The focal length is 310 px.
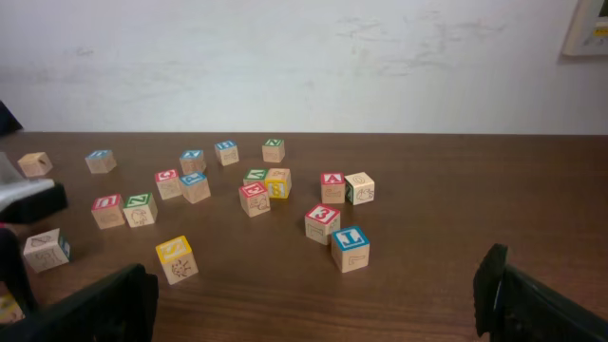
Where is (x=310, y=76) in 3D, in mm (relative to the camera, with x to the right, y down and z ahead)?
(17, -175, 575)

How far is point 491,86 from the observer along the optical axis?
540 millimetres

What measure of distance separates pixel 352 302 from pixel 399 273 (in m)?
0.060

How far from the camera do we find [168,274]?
306 millimetres

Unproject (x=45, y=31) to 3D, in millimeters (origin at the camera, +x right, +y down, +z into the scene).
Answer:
(-502, -271, 598)

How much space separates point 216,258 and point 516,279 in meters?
0.308

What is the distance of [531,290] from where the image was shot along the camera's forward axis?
0.073 meters

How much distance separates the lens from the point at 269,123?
24.95 inches

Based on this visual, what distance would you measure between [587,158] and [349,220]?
41.6cm

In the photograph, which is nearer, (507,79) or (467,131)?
(507,79)

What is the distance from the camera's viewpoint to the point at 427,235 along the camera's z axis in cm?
35.3

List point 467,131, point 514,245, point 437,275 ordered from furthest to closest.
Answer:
point 467,131, point 514,245, point 437,275

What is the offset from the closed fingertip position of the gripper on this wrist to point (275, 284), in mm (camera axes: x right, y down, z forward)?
(-26, 78, 210)

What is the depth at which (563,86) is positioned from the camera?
1.722 feet

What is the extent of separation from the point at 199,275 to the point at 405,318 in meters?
0.204

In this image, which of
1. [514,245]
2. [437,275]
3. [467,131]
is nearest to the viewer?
[437,275]

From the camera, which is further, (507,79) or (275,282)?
(507,79)

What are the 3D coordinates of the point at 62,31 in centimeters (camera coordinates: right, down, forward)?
(-46.5, -26.9, 59.4)

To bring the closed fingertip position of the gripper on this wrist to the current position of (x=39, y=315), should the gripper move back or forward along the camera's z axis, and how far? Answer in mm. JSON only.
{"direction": "back", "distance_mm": 35}

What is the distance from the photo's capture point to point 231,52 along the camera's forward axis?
1.876ft

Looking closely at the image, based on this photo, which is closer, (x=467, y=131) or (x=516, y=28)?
(x=516, y=28)

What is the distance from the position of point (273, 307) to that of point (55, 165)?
52.9 centimetres

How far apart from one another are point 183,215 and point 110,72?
0.405 meters

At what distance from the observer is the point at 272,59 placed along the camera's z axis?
56.8cm

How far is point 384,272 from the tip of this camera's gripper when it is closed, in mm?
241

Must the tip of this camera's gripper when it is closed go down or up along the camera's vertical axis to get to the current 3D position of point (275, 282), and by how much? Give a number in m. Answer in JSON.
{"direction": "down", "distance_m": 0.077}

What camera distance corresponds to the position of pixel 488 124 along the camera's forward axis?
57.5 cm
